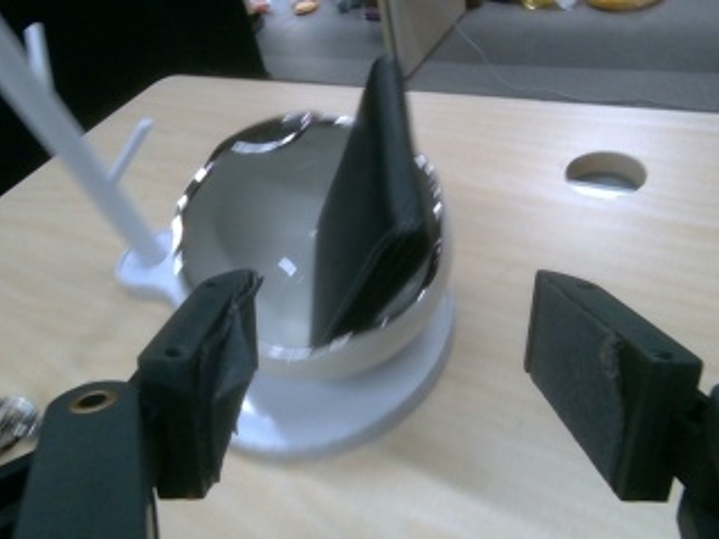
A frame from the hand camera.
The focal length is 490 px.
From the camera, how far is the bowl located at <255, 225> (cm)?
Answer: ~25.0 centimetres
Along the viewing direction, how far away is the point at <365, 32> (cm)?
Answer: ~260.6 centimetres
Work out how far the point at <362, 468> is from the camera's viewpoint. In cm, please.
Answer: ~23.8 centimetres
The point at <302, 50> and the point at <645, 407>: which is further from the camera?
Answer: the point at <302, 50>
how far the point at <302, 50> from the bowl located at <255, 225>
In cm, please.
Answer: ~267.0 centimetres
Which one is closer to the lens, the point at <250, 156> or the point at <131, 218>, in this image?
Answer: the point at <250, 156>
